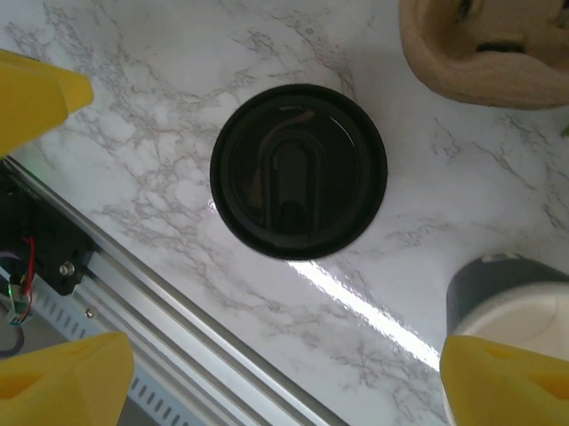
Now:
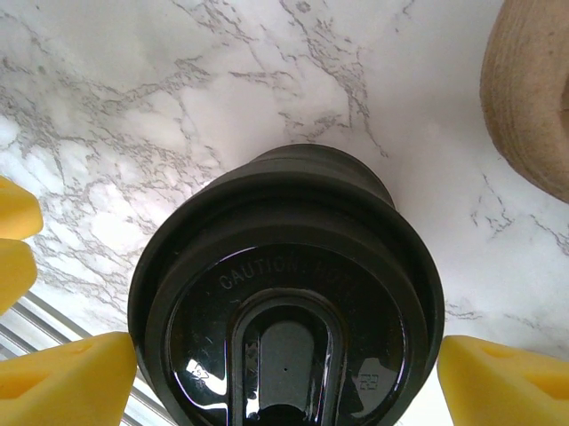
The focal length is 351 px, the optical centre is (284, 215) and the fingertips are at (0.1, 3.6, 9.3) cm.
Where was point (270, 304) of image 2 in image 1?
[283, 138]
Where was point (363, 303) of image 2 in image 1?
[333, 138]
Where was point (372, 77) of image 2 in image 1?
[353, 65]
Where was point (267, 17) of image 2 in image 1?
[288, 40]
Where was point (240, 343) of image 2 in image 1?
[270, 165]
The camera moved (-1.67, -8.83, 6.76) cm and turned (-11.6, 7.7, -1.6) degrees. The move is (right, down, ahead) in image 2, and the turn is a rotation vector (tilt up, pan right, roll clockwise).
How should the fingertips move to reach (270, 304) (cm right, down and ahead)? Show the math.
Match in image 1: (283, 138)
Lens distortion: small
Without the rotation = (283, 138) rotated by (11.6, -7.7, 1.6) degrees = (237, 57)
Parallax in y = 57 - 304 = -247 px
Pixels from centre = 57 - 215 = -158 px
Depth = (focal length * move down - pixels from centre * move ahead) / parallax = (351 * (-8.83) - (-158) * 6.76) / (-247) = (-3099.33 - (-1068.08)) / (-247) = -2031.25 / (-247) = 8.2 cm
Right of the camera = (x - centre x) * depth / focal length = (270 - 284) * 8.2 / 351 = -0.3 cm
Down from the camera = (y - centre y) * depth / focal length = (304 - 215) * 8.2 / 351 = 2.1 cm
Offset = (right, down, depth) - fingertips = (-0.3, 2.1, 8.2) - (0.1, 3.6, 9.3) = (-0.4, -1.5, -1.1) cm
If I closed now, would that point be between the fingertips? no
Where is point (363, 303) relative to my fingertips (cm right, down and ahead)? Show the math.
Match in image 1: (333, 138)
Lens distortion: small
Without the rotation = (333, 138) rotated by (11.6, -7.7, 1.6) degrees = (290, 61)
Parallax in y = 61 - 303 = -242 px
Pixels from centre = 61 - 215 = -154 px
Depth = (focal length * move down - pixels from centre * move ahead) / parallax = (351 * (-8.83) - (-154) * 6.76) / (-242) = (-3099.33 - (-1041.04)) / (-242) = -2058.29 / (-242) = 8.5 cm
Right of the camera = (x - centre x) * depth / focal length = (363 - 284) * 8.5 / 351 = 1.9 cm
Down from the camera = (y - centre y) * depth / focal length = (303 - 215) * 8.5 / 351 = 2.1 cm
Offset = (right, down, depth) - fingertips = (1.9, 2.1, 8.5) - (0.1, 3.6, 9.3) = (1.8, -1.5, -0.8) cm
If I closed now, would that point be between the fingertips? maybe
